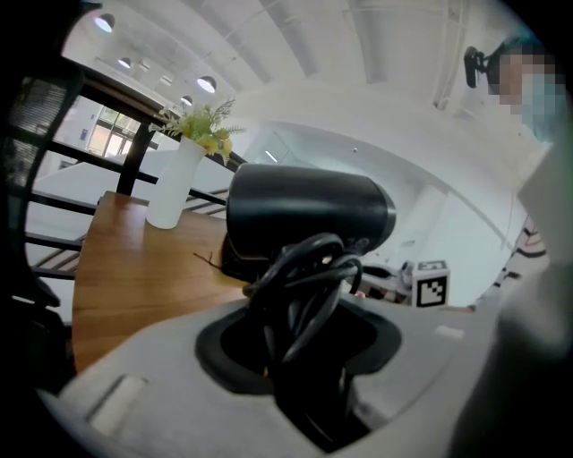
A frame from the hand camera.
Which one is more distant from the lens: point x=383, y=221 or point x=272, y=106? point x=272, y=106
Which one is more distant from the lens: point x=224, y=160 or point x=174, y=179? point x=224, y=160
Which one is more distant from the lens: point x=370, y=143 or point x=197, y=254? point x=370, y=143
Checking: how far is point x=229, y=146 from my camera right now? Roughly is fine. around 338 mm
I want to know how far point x=174, y=179 is from point x=229, y=146. Roughly is fine. around 179 mm
Can you measure point x=224, y=160 to point x=370, y=143? Roughly is fine. around 1865 mm
Measure point x=383, y=221 to point x=197, y=254, straight line. Roughly is fine. around 398 mm
